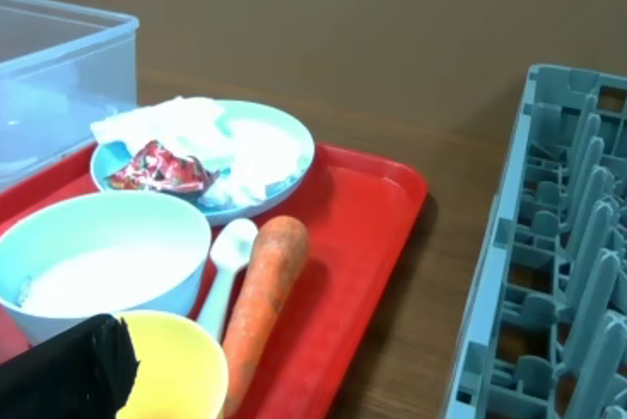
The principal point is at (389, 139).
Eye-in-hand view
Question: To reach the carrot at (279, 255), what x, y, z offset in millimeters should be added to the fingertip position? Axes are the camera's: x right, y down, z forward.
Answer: (-69, 37, 255)

